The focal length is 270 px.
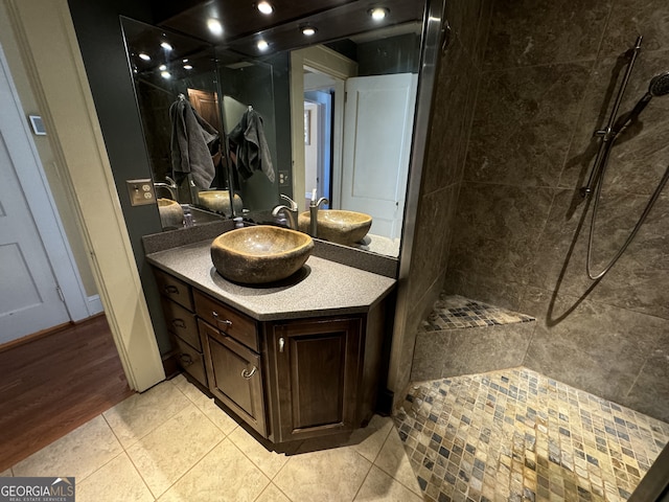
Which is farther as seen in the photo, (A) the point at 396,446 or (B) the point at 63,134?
(A) the point at 396,446

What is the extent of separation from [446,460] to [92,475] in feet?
5.22

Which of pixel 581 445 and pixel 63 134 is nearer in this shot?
pixel 63 134

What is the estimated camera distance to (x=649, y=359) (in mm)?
1463

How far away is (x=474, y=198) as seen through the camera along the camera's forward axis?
1715mm

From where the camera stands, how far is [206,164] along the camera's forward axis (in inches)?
66.4

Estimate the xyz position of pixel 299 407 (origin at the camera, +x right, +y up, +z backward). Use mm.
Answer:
(-152, -678, -1192)

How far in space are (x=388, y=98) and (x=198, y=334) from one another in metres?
1.43

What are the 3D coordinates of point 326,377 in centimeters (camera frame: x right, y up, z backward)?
(-3, -53, -116)

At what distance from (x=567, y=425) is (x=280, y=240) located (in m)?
1.82

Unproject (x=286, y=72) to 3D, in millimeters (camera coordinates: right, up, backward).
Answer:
(-249, 934, -1440)

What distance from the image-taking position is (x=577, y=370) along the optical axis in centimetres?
167

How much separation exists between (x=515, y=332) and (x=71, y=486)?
2.38 metres

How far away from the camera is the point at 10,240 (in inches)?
73.7

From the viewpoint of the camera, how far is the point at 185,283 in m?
1.30

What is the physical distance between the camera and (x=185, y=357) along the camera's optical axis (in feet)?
5.12

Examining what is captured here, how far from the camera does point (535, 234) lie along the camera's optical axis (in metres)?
1.60

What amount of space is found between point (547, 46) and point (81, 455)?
9.78 feet

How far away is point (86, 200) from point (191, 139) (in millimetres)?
634

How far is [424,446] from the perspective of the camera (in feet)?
4.45
